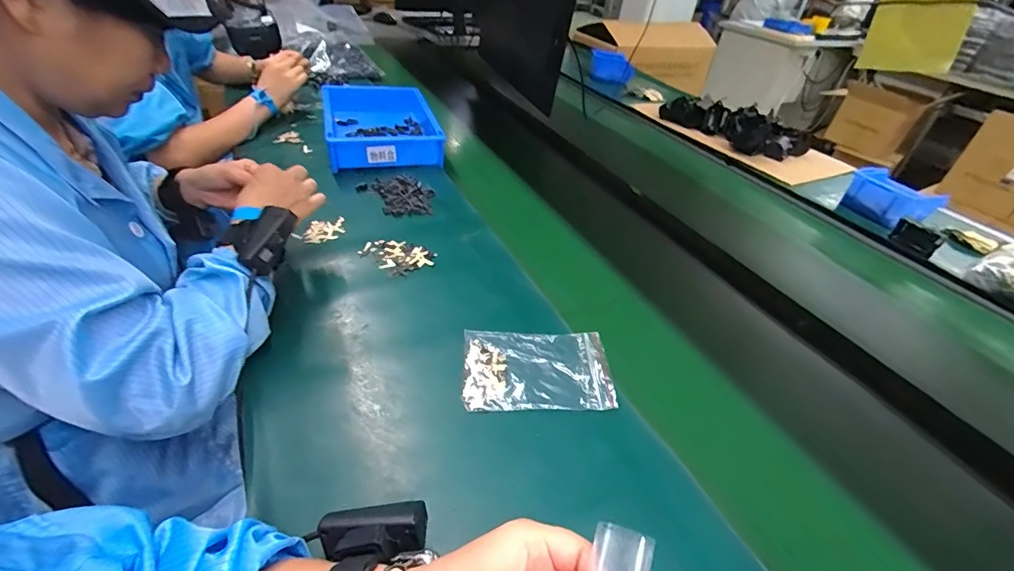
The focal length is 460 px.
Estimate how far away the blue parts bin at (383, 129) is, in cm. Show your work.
Endpoints: (324, 133), (444, 133)
Real size ~ 22.2 cm
Size in the image = 444 - 324 = 120 px
Depth = focal length * real size / size in the image = 460 * 22.2 / 120 = 85.1 cm
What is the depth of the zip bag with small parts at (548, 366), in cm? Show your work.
Endpoints: (463, 372), (610, 372)
Real size ~ 15.8 cm
Size in the image = 610 - 463 = 147 px
Depth = focal length * real size / size in the image = 460 * 15.8 / 147 = 49.4 cm
